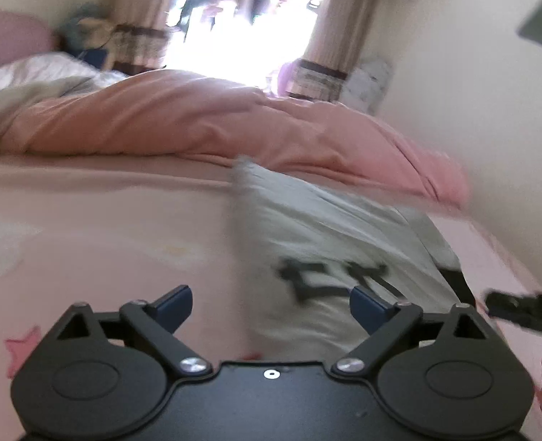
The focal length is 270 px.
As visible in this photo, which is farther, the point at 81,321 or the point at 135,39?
the point at 135,39

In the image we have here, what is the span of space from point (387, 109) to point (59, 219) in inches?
84.41

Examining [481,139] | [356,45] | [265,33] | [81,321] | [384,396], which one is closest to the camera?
[384,396]

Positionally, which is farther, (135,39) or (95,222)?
(135,39)

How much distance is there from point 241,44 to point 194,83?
2.421 meters

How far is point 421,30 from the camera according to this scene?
4.526ft

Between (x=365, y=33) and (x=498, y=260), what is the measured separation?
2.202 metres

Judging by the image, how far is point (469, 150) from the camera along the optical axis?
113.2 cm

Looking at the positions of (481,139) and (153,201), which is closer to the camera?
(153,201)

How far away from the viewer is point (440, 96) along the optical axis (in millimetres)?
1311

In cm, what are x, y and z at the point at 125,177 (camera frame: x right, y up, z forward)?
(-23.1, 6.9, 37.1)

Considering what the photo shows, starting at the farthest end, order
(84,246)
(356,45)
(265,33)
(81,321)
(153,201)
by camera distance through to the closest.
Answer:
(265,33)
(356,45)
(153,201)
(84,246)
(81,321)

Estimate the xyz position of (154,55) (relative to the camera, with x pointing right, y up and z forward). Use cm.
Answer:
(-86.2, 122.0, 154.5)

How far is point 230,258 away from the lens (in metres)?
0.293

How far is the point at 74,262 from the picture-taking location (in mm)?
215

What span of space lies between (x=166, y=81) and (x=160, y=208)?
0.930 ft

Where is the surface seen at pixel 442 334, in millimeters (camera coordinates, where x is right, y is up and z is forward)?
(56, -37, 67)

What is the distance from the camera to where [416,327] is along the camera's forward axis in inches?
3.11

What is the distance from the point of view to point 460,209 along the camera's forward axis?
28.37 inches

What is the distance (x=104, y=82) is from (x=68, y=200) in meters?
0.492

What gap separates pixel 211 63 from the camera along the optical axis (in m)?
2.376

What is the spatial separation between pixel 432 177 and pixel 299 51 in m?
1.815

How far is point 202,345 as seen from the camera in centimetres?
19.2
